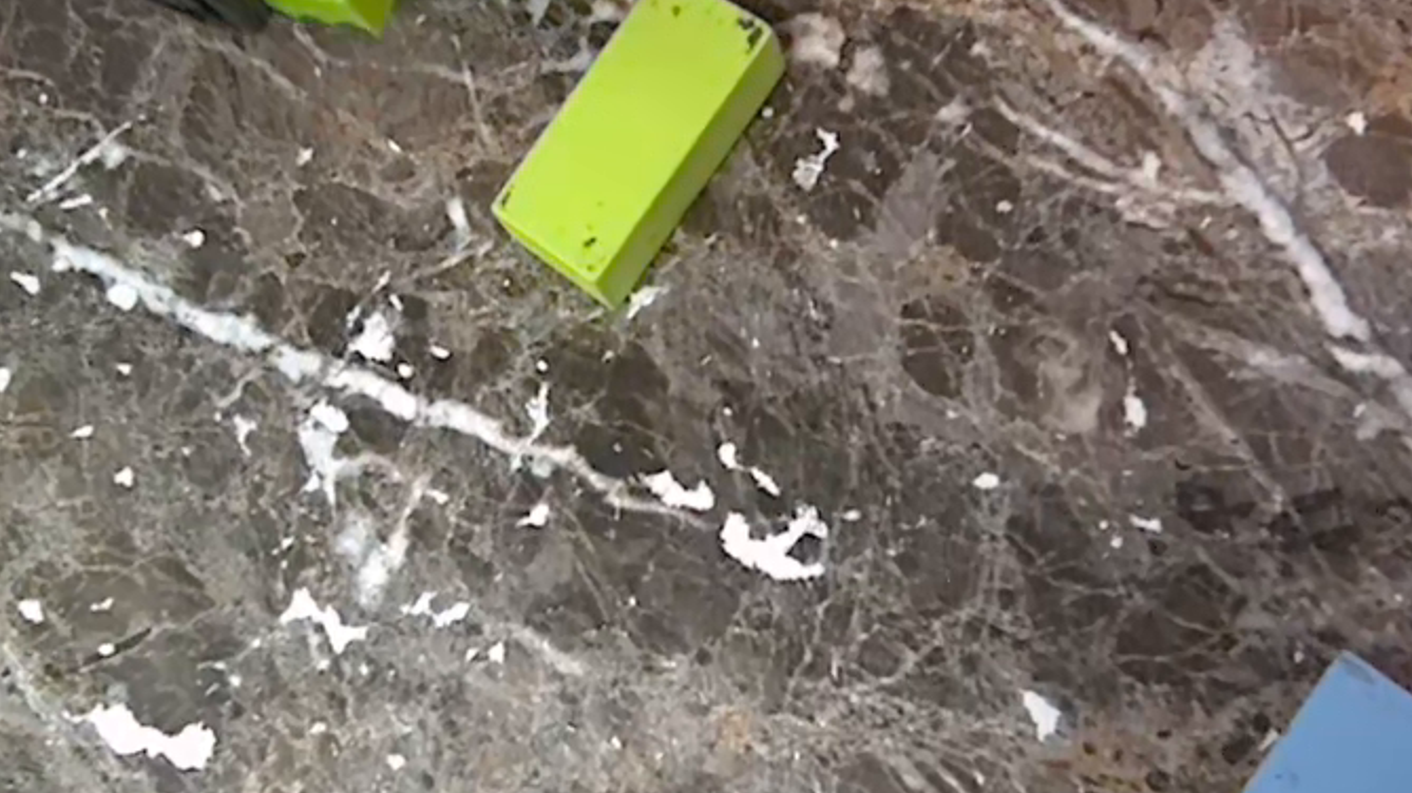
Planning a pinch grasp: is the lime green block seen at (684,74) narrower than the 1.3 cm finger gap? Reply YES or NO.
NO
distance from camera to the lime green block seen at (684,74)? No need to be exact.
about 28 cm
